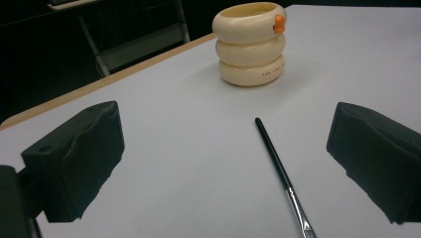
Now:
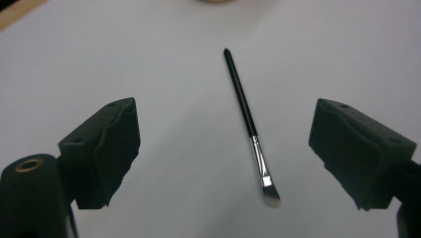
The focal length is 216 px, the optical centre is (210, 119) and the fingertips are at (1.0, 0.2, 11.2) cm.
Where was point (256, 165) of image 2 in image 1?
[296, 218]
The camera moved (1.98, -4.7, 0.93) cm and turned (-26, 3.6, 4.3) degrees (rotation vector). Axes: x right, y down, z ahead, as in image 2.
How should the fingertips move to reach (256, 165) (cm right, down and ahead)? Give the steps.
Same point in image 1: (296, 218)
Lens distortion: small
Without the rotation = (296, 218) rotated by (26, -3.6, -4.3) degrees = (277, 108)
Shift in y = 108 - 165 = -57 px
Pixels from centre = 108 - 119 = -11 px
Depth = (focal length * move down - pixels from centre * move ahead) / shift = (216 * (-4.7) - (-11) * 0.93) / (-57) = (-1015.2 - (-10.23)) / (-57) = -1004.97 / (-57) = 17.6 cm
Right of the camera = (x - centre x) * depth / focal length = (256 - 210) * 17.6 / 216 = 3.7 cm
Down from the camera = (y - centre y) * depth / focal length = (165 - 119) * 17.6 / 216 = 3.7 cm
From the fingertips = (right, down, depth) - fingertips = (3.7, 3.7, 17.6) - (1.0, 0.2, 11.2) = (2.7, 3.5, 6.4) cm
Between the fingers? no
